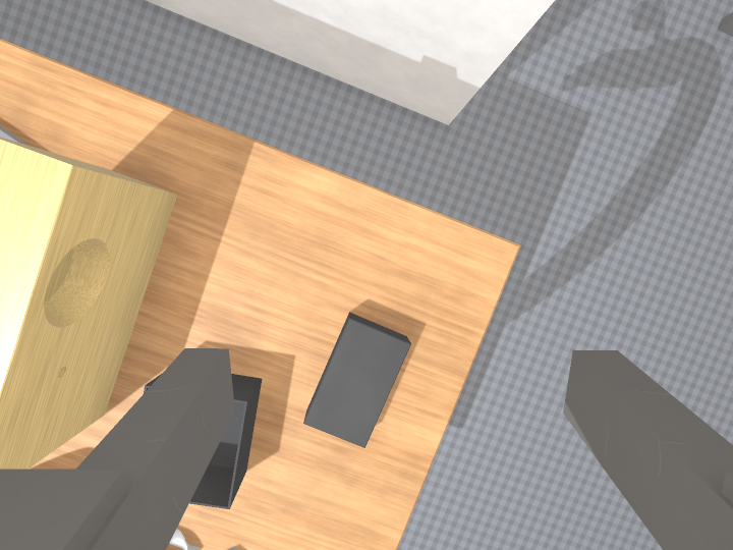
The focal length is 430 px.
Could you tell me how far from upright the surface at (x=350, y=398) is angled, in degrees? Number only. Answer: 90
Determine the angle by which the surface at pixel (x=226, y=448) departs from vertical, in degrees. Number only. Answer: 90
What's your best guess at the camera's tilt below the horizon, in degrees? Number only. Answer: 85
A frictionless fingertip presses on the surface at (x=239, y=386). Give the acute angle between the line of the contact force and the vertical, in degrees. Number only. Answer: 90
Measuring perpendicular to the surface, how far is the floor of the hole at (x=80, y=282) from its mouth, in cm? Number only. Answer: 2.4
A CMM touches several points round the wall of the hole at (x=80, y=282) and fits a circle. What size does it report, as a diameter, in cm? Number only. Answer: 5.4
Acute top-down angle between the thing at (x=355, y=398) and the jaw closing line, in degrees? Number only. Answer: 67
